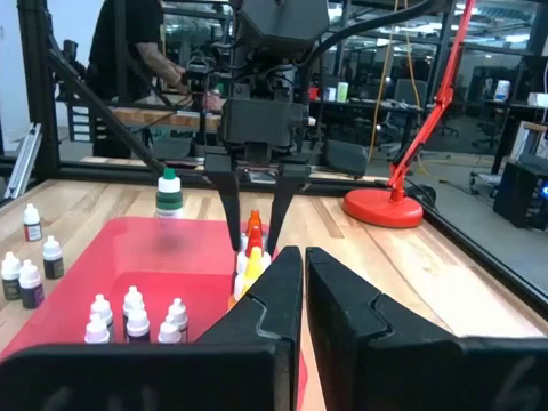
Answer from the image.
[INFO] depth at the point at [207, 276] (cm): 44.8
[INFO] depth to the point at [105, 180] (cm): 75.1
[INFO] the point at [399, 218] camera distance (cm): 64.7
